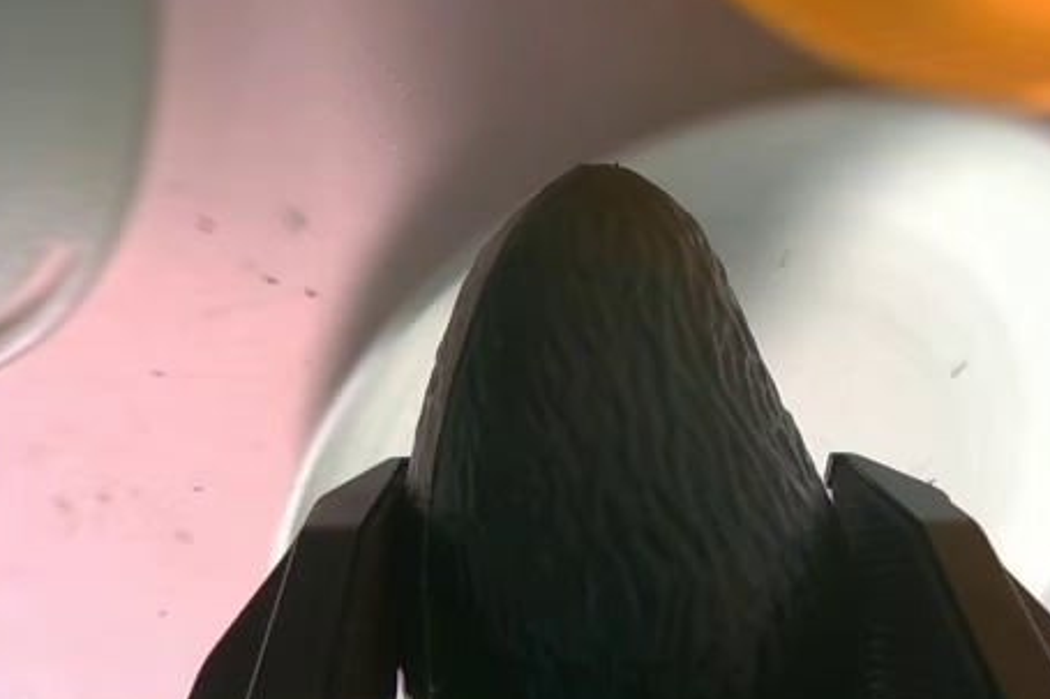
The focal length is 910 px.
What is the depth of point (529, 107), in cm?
15.1
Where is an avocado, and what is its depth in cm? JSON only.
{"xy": [633, 640], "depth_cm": 8.5}
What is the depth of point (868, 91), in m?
0.15
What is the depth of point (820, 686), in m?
0.09
